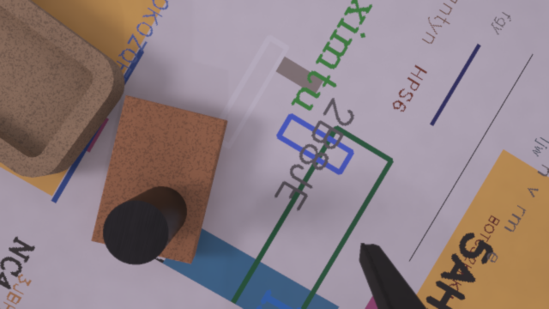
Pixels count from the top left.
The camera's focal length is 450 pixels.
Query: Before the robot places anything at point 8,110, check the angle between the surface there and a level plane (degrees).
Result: 0
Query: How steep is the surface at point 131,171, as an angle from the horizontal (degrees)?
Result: 0
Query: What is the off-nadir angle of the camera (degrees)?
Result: 4
